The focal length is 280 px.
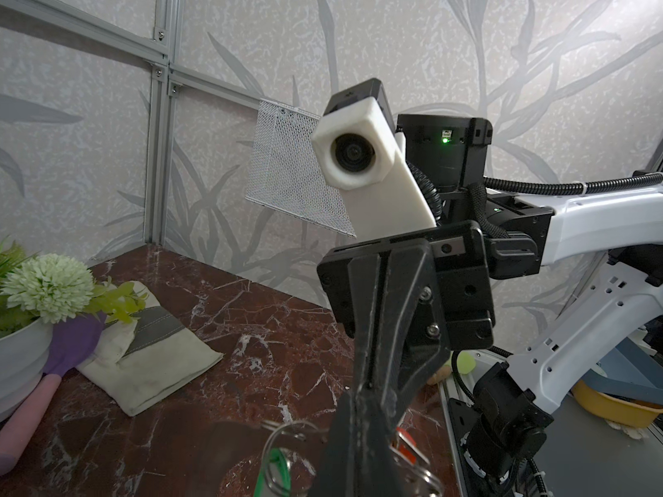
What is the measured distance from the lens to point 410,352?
0.496 feet

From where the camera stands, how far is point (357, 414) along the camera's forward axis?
3.13 inches

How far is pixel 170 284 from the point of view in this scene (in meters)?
0.595

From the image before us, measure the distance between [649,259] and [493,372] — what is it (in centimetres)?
22.6

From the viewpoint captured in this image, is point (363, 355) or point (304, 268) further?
point (304, 268)

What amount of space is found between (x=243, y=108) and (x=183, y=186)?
23.7 centimetres

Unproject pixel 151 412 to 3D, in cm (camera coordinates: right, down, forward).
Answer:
(-22.4, 19.2, 37.3)

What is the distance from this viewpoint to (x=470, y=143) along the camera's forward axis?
206mm

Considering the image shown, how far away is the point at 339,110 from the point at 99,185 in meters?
0.658

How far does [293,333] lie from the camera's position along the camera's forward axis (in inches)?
22.24

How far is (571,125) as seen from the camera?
519mm

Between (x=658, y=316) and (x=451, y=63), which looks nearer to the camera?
(x=658, y=316)

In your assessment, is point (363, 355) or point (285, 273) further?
point (285, 273)

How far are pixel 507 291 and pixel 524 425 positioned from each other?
375 mm

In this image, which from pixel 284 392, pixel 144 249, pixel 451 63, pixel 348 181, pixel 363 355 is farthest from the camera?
pixel 144 249

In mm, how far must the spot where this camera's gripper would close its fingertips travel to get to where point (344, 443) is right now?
25

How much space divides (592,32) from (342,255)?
675 millimetres

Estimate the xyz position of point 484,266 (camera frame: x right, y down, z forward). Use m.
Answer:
(0.084, 0.009, 0.147)

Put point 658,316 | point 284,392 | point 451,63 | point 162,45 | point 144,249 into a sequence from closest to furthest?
point 658,316 → point 284,392 → point 451,63 → point 162,45 → point 144,249

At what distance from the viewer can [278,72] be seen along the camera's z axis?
60.2 cm

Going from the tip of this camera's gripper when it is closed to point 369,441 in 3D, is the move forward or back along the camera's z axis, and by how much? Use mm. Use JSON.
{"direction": "back", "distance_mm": 24}

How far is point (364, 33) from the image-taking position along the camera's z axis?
0.548 m

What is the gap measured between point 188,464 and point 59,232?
18.57 inches

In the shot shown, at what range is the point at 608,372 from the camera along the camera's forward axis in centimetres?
58.8

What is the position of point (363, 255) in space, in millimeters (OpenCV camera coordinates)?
(19, 4, 164)

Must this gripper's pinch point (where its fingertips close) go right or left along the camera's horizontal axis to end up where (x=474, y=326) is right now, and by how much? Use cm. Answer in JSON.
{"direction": "right", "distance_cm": 7.4}

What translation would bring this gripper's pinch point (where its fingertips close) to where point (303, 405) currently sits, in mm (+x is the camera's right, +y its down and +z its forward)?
(-48, 172, 337)
